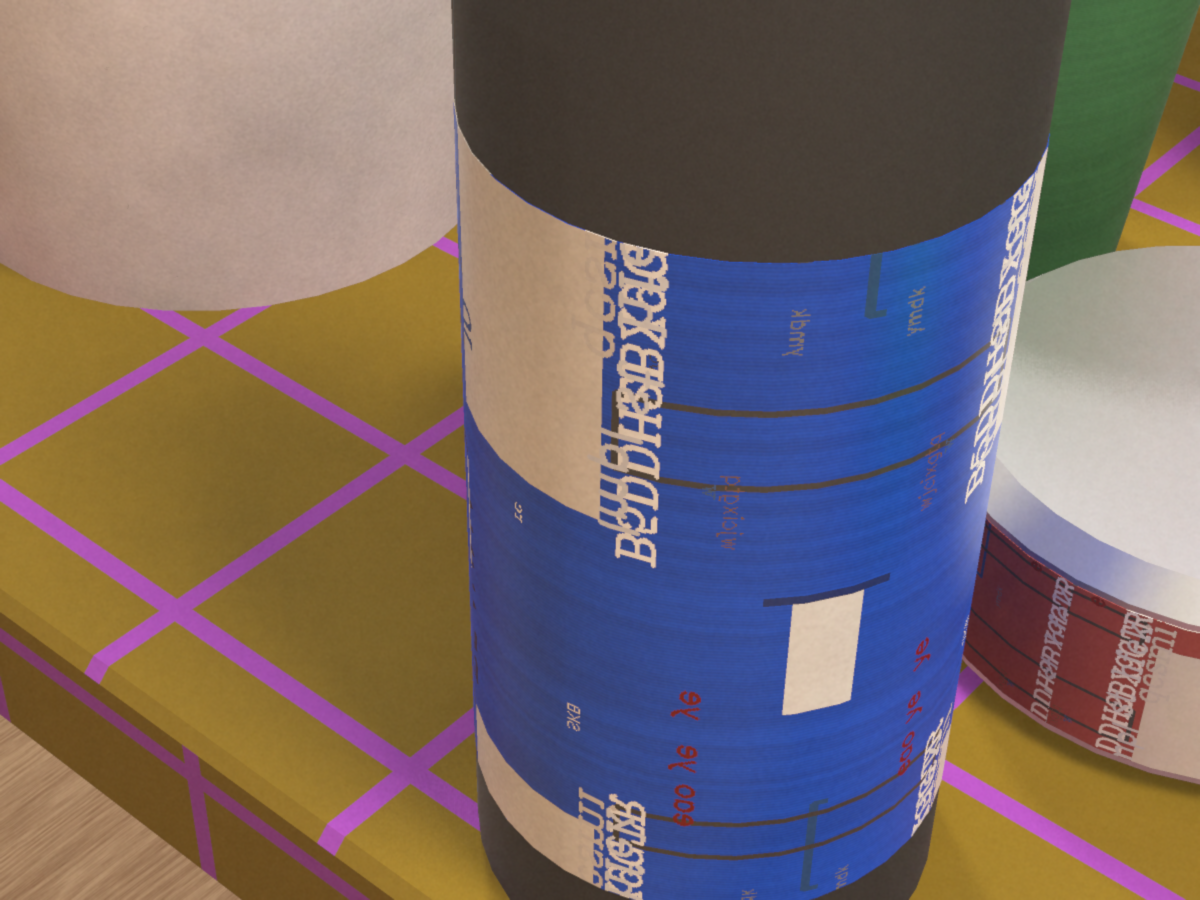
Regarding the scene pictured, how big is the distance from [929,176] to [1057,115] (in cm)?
14.9

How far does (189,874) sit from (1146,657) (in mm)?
916

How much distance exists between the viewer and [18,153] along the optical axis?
0.35 meters

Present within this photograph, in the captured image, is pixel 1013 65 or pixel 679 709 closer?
pixel 1013 65

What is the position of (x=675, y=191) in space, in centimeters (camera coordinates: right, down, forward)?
(0.7, -2.3, 19.0)

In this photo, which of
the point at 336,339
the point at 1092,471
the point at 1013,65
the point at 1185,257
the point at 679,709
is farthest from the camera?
the point at 336,339

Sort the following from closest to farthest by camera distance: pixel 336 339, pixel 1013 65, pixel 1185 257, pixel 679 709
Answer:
pixel 1013 65 < pixel 679 709 < pixel 1185 257 < pixel 336 339

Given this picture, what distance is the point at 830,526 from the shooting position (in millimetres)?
214

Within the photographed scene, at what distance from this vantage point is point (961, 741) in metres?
0.29

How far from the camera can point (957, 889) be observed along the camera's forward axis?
27.2 centimetres

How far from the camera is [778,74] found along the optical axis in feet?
0.59

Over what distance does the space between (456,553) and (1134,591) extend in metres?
0.10

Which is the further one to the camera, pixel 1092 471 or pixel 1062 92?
pixel 1062 92

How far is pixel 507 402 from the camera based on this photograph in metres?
0.22

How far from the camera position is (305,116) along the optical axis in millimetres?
341

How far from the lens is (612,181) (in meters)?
0.19

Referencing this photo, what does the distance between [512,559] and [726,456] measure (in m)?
0.04

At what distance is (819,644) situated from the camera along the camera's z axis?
0.737 feet

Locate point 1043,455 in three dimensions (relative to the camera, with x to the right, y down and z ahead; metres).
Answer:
(0.059, 0.001, 0.284)

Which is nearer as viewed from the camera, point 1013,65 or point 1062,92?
point 1013,65

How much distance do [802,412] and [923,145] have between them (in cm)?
2.9

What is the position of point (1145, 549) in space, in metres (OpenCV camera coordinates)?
(0.068, 0.012, 0.270)
